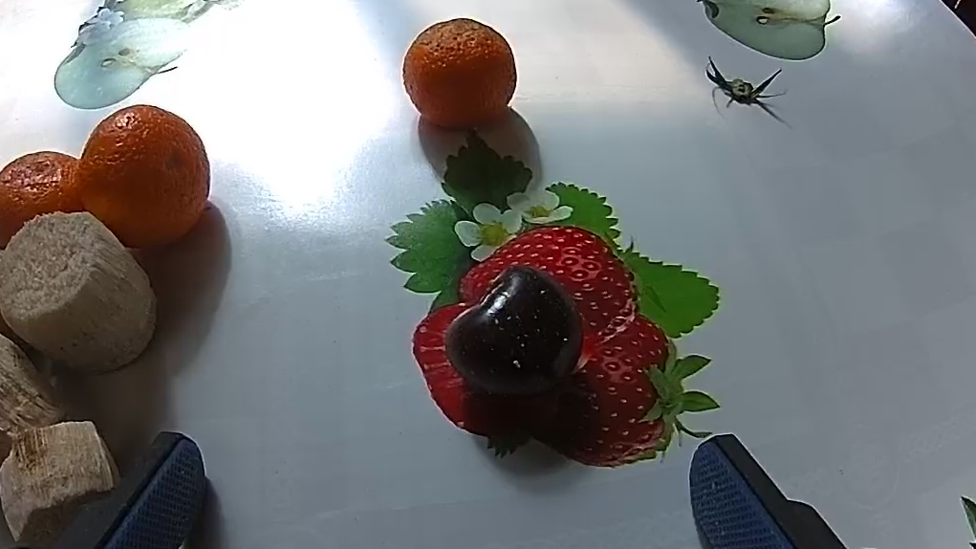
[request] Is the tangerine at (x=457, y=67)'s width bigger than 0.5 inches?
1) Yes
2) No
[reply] 1
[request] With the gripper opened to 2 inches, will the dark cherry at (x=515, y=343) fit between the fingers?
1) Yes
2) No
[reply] 1
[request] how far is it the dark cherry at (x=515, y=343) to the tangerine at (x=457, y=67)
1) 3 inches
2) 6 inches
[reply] 1
